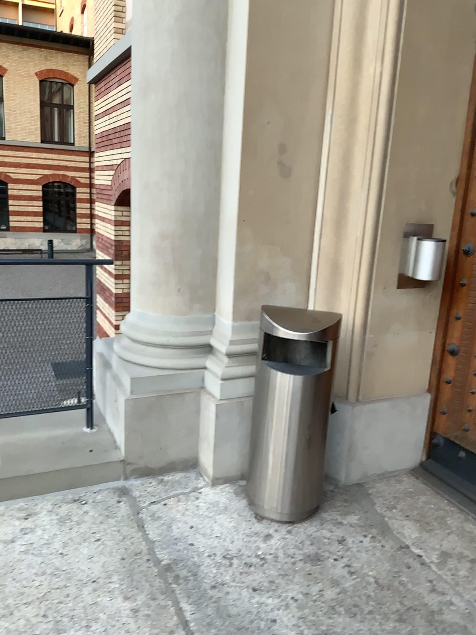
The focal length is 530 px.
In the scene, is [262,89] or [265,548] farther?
[262,89]

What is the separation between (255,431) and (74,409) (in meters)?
1.13

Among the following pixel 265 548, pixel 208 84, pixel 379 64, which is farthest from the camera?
pixel 208 84

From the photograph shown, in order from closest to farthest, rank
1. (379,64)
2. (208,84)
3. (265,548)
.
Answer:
1. (265,548)
2. (379,64)
3. (208,84)

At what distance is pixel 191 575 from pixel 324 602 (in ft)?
1.82

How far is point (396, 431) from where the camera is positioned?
10.2 feet

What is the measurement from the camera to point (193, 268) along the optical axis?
297cm

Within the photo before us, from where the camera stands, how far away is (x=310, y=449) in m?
2.65

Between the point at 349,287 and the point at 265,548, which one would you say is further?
the point at 349,287

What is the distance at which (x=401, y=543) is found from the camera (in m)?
2.52

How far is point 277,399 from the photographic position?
2.48 metres

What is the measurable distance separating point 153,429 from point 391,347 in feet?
4.61

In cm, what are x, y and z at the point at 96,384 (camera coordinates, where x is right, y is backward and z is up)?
(-91, -343, -48)

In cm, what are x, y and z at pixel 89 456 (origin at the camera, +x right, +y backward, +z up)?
(-81, -290, -80)

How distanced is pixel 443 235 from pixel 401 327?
1.85ft

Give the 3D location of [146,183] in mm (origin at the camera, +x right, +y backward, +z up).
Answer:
(-503, -2930, 703)

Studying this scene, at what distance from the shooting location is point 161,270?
9.71ft

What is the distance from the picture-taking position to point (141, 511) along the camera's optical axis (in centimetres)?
262

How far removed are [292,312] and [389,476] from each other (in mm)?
1319

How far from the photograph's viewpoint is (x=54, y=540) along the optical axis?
238 cm

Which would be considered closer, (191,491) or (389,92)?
(389,92)

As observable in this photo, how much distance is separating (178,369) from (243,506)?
0.80 m

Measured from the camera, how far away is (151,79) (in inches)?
110
